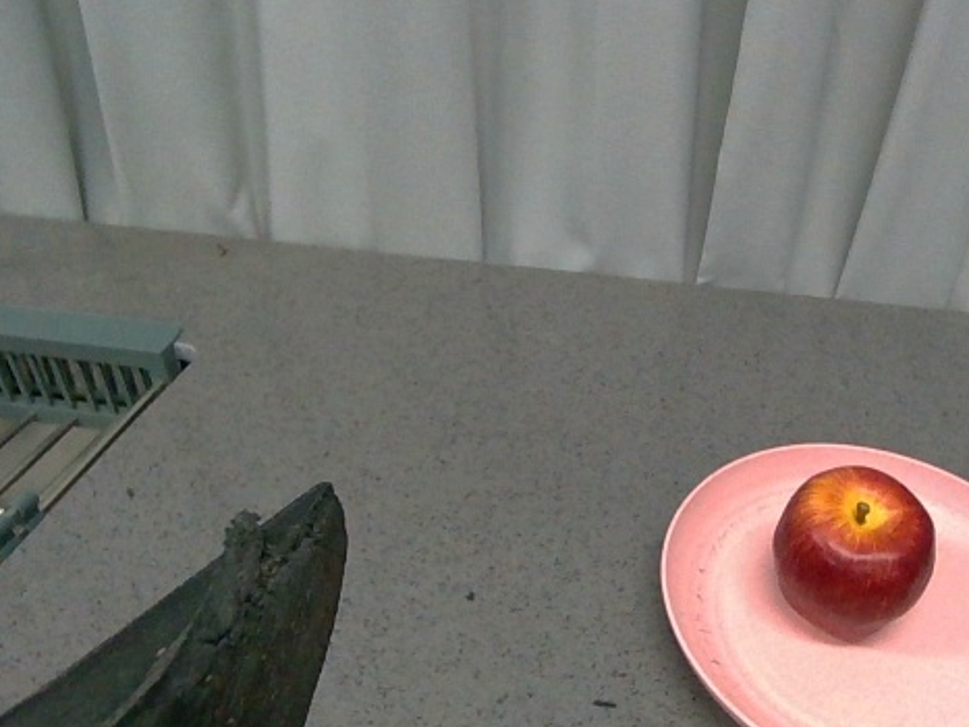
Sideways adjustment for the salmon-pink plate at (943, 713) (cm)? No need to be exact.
The left-right offset of the salmon-pink plate at (943, 713) with respect to the end effector is 15 centimetres right.
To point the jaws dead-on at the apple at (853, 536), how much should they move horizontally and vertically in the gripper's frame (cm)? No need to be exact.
The in-plane displacement from the gripper axis to the apple at (853, 536) amounts to 11 centimetres right and 20 centimetres down.
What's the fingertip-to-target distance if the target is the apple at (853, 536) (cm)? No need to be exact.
Measured from the fingertips, the apple at (853, 536) is 32 centimetres away.
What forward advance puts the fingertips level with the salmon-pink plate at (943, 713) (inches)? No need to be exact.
The axial distance from the jaws to the salmon-pink plate at (943, 713) is 7 inches.
